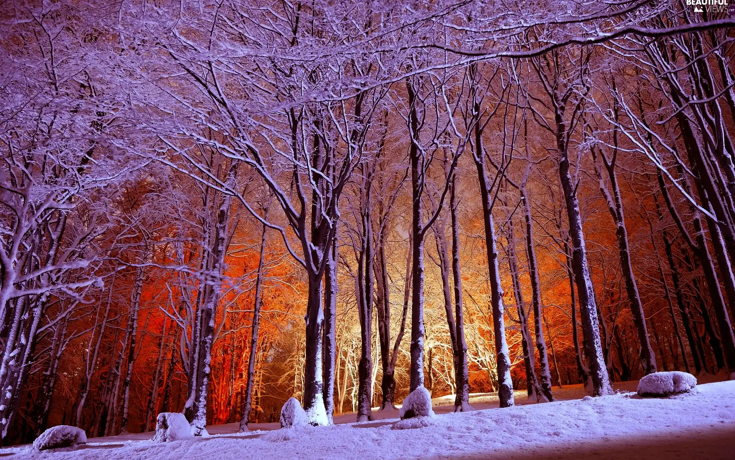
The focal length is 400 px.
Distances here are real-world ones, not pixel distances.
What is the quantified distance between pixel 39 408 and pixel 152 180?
935cm

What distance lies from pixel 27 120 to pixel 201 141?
3.66m

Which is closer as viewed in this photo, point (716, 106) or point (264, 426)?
point (716, 106)

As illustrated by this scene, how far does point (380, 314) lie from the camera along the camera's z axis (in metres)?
13.8

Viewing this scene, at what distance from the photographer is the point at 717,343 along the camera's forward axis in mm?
13994

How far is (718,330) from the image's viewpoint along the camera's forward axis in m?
18.8

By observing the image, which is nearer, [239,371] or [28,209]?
[28,209]

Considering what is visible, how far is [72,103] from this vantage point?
7158 mm

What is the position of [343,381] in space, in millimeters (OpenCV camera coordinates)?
(-1586, 10027, 26191)

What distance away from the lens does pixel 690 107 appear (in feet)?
29.5

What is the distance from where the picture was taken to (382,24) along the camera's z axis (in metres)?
5.49

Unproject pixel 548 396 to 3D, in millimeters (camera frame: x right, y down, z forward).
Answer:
(4767, 4404, 10493)

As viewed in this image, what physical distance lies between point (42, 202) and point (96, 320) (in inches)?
437

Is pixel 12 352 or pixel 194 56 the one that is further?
pixel 12 352

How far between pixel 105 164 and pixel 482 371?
78.1 feet

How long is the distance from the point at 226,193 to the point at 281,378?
2096 centimetres

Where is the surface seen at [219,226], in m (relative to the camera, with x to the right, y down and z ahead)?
(-4.37, -0.12, 11.67)

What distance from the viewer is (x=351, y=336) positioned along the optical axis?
20.9 meters

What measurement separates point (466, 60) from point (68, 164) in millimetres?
9606

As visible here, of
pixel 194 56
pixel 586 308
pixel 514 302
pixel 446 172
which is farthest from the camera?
pixel 514 302

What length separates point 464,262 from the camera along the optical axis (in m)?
19.6

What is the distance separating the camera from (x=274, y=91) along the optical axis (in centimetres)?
810

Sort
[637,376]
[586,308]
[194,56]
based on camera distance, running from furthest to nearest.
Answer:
[637,376] → [586,308] → [194,56]
